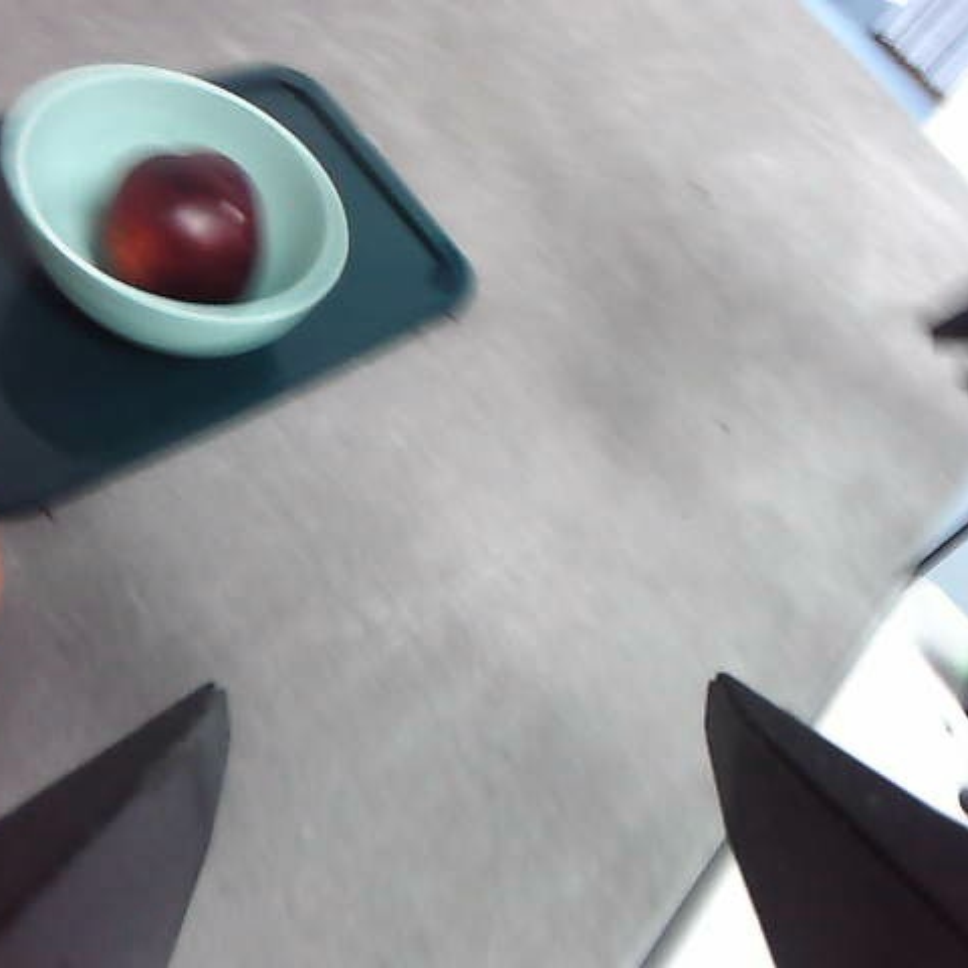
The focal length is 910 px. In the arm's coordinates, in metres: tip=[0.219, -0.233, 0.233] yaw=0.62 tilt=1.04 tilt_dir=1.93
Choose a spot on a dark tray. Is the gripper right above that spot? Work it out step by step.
Dark tray: pixel (37, 402)
Where the gripper would land: (204, 956)
Gap right in the image ≈ -0.093 m
Gap up in the image ≈ 0.178 m
Image right, in the arm's axes = (cos(yaw), sin(yaw)) = (cos(0.62), sin(0.62)) = (0.814, 0.581)
Image up, in the arm's axes = (-sin(yaw), cos(yaw)) = (-0.581, 0.814)
Move = gap right * image right + gap up * image up = -0.093 * (0.814, 0.581) + 0.178 * (-0.581, 0.814) = (-0.179, 0.091) m
Target = tip + move = (0.219, -0.233) + (-0.179, 0.091) = (0.040, -0.142) m
Distance to move = sqrt((-0.179)^2 + 0.091^2) = 0.201 m
Lined up (within 0.02 m)? 0.201 >= 0.02, so no
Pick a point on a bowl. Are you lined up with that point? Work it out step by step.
Bowl: pixel (85, 122)
Where the gripper would land: (204, 956)
Gap right in the image ≈ -0.101 m
Gap up in the image ≈ 0.275 m
Image right, in the arm's axes = (cos(yaw), sin(yaw)) = (cos(0.62), sin(0.62)) = (0.814, 0.581)
Image up, in the arm's axes = (-sin(yaw), cos(yaw)) = (-0.581, 0.814)
Move = gap right * image right + gap up * image up = -0.101 * (0.814, 0.581) + 0.275 * (-0.581, 0.814) = (-0.242, 0.165) m
Target = tip + move = (0.219, -0.233) + (-0.242, 0.165) = (-0.023, -0.068) m
Distance to move = sqrt((-0.242)^2 + 0.165^2) = 0.293 m
Lined up (within 0.02 m)? 0.293 >= 0.02, so no
